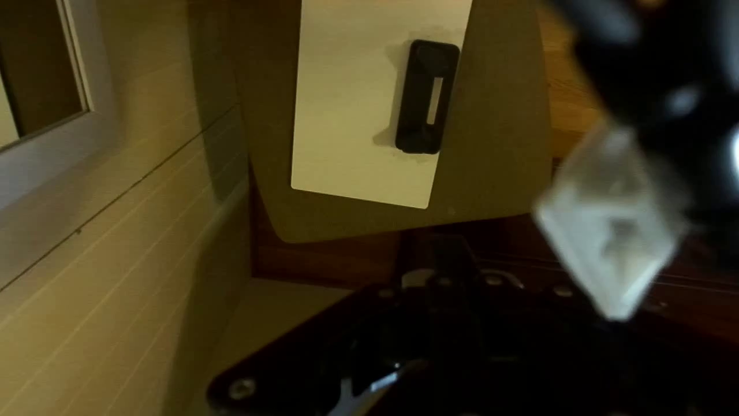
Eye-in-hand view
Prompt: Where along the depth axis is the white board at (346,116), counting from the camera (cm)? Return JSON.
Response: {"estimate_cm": 55.5}

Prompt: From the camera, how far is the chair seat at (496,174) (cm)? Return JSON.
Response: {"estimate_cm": 58.9}

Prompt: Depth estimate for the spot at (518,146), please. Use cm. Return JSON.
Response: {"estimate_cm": 56.9}

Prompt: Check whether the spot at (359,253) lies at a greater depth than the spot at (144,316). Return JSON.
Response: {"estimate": true}

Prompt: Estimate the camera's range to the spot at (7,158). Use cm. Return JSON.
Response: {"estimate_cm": 35.1}

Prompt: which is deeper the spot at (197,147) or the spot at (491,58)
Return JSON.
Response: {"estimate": "spot at (197,147)"}

